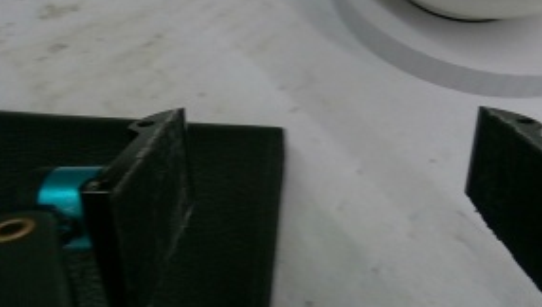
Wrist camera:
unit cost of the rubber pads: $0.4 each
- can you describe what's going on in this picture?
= a gripper with two open black jaws is over a pale, slightly marked surface. a flat black item with a leathery texture lies on the left, and part of a rounded white object shows at the top right.
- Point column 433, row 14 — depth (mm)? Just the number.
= 206
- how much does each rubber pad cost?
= each rubber pad costs $0.4.
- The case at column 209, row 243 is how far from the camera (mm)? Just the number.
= 138
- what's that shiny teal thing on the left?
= it's a small metallic-looking cylinder next to the left jaw, seemingly part of the gripper.
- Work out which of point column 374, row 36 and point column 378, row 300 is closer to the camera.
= point column 378, row 300
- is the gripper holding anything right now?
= no, nothing between the jaws
